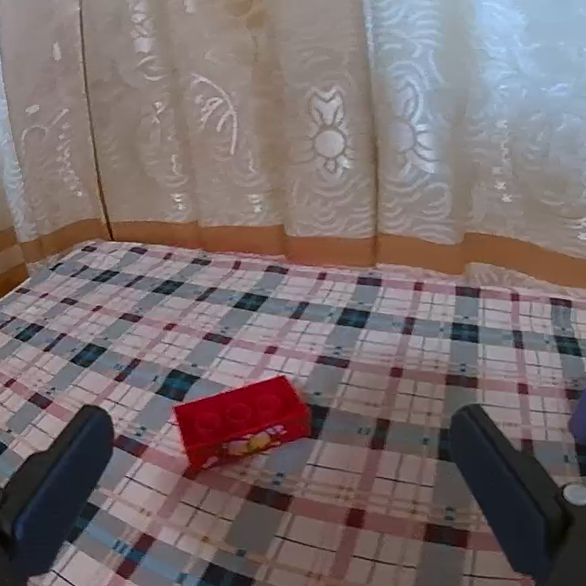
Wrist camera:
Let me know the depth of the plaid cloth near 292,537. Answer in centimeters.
15.4cm.

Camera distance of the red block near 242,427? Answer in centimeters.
18.9cm.

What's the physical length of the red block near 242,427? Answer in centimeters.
6.5cm.

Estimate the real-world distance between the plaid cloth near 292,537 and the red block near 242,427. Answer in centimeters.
5.9cm.

